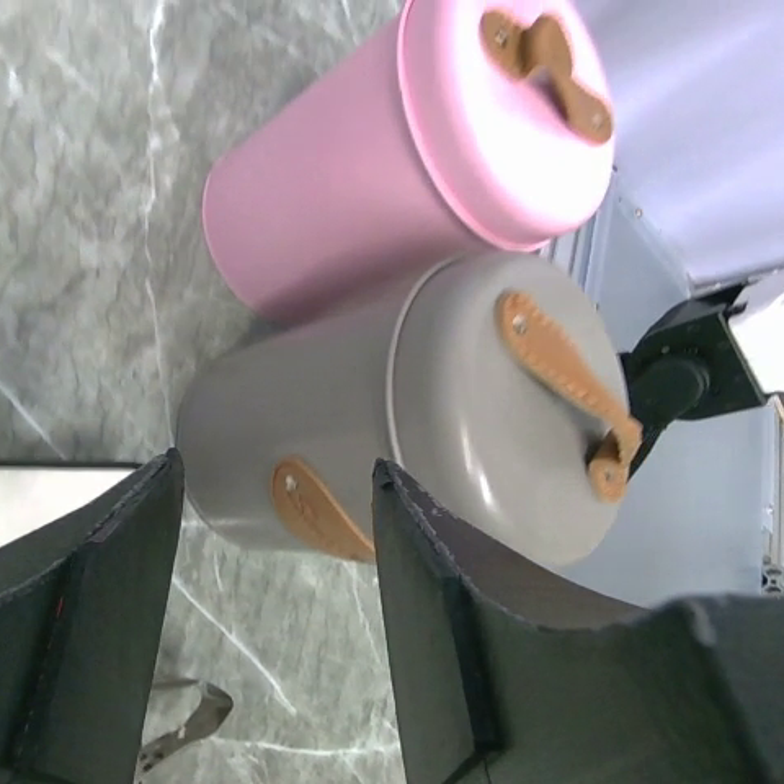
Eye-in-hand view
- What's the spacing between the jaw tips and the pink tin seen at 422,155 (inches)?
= 5.1
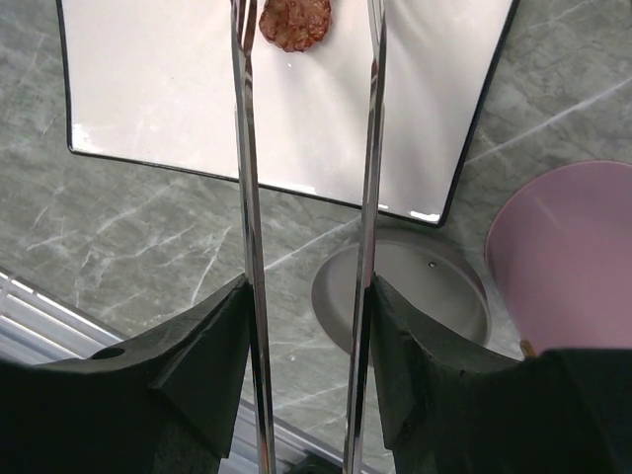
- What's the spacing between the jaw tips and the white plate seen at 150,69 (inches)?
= 5.7
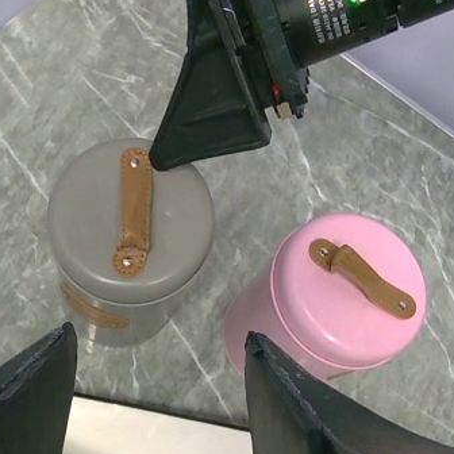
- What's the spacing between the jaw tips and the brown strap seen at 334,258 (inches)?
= 8.7
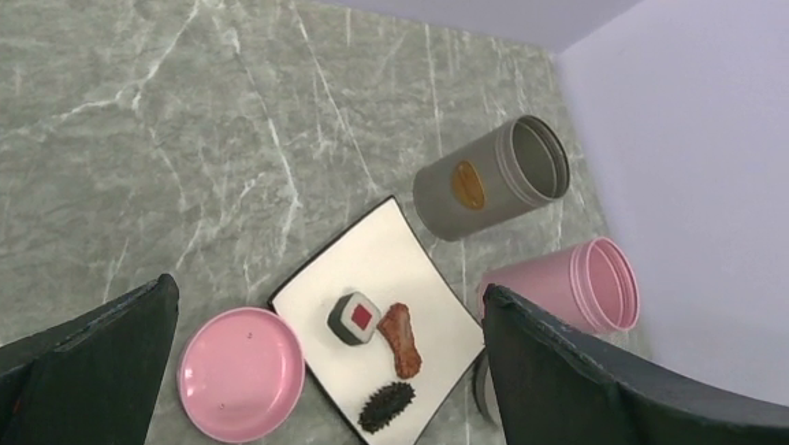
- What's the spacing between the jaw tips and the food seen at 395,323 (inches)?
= 17.4
